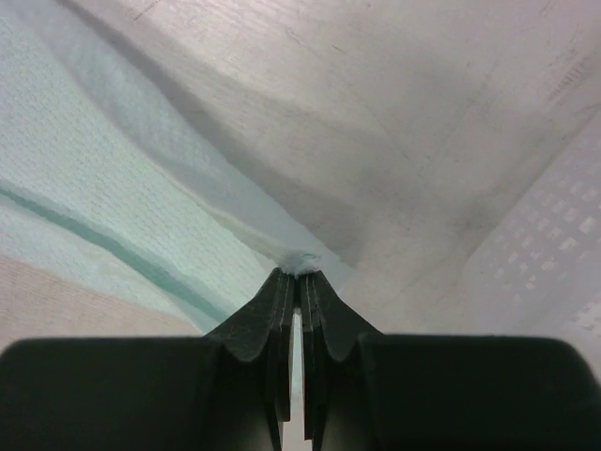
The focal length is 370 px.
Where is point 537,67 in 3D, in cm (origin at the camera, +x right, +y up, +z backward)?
(12.3, 8.1, -18.8)

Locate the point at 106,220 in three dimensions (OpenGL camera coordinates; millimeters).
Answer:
(-111, 2, -213)

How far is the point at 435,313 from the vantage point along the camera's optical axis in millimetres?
258

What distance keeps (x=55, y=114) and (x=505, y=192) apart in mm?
257

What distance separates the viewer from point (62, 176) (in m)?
0.20

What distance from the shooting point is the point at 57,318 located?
0.26 m

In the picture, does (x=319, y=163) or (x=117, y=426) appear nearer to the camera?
(x=117, y=426)

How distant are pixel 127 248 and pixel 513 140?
0.23m

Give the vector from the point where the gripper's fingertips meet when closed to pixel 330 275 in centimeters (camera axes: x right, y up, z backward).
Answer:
(2.3, -1.5, -9.2)

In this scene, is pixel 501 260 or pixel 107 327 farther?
pixel 107 327

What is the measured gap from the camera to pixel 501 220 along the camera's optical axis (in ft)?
0.75

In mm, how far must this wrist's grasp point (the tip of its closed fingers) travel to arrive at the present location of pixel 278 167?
82

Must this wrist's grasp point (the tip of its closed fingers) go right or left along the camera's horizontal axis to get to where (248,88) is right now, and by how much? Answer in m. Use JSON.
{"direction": "left", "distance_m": 0.023}

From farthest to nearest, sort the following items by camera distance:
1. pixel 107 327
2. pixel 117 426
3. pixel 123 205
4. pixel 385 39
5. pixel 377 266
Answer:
pixel 107 327 > pixel 377 266 > pixel 123 205 > pixel 385 39 > pixel 117 426

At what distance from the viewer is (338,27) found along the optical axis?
0.18 meters

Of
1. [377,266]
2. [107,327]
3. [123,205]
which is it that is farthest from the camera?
[107,327]

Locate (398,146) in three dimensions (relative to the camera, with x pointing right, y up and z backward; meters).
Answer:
(0.056, 0.044, -0.207)

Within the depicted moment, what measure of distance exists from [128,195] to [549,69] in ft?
0.77

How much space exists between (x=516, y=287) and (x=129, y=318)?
0.24m

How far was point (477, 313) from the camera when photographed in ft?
0.65

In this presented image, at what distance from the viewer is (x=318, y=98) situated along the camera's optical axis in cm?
19.6

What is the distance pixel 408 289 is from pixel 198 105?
17.5 centimetres

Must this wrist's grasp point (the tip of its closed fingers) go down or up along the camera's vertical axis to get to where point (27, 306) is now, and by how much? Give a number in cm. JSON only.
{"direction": "down", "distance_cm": 3.9}

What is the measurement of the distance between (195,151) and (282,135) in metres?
0.05

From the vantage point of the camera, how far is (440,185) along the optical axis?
0.22 metres

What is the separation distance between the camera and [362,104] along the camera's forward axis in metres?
0.20

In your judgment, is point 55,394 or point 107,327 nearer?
point 55,394
